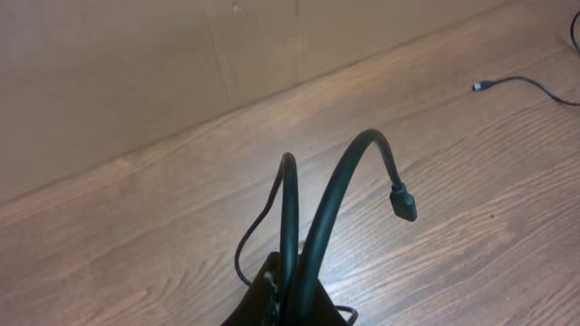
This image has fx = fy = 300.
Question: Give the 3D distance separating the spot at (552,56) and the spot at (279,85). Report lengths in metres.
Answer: 0.620 m

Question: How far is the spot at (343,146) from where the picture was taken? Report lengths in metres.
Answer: 0.575 m

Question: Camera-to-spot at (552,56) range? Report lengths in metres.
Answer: 0.658 m

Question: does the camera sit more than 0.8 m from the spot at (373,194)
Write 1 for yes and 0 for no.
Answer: 0

